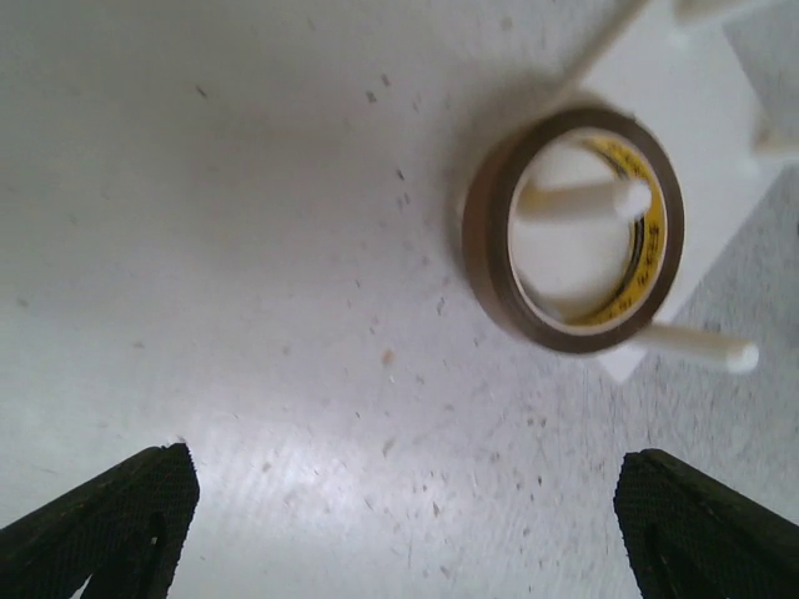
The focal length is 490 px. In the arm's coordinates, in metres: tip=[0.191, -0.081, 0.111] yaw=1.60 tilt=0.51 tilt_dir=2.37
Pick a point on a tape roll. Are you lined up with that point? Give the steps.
Tape roll: pixel (628, 149)
Going straight down, the gripper lands at: (313, 368)
Error right in the image ≈ 0.125 m
Error up in the image ≈ 0.086 m
Image right, in the arm's axes = (cos(yaw), sin(yaw)) = (cos(1.60), sin(1.60)) = (-0.029, 1.000)
Image up, in the arm's axes = (-sin(yaw), cos(yaw)) = (-1.000, -0.029)
Move = error right * image right + error up * image up = 0.125 * (-0.029, 1.000) + 0.086 * (-1.000, -0.029) = (-0.090, 0.123) m
Goal = tip + move = (0.191, -0.081) + (-0.090, 0.123) = (0.101, 0.042) m
Distance to move = sqrt((-0.090)^2 + 0.123^2) = 0.152 m
Lined up (within 0.02 m)? 0.152 >= 0.02, so no
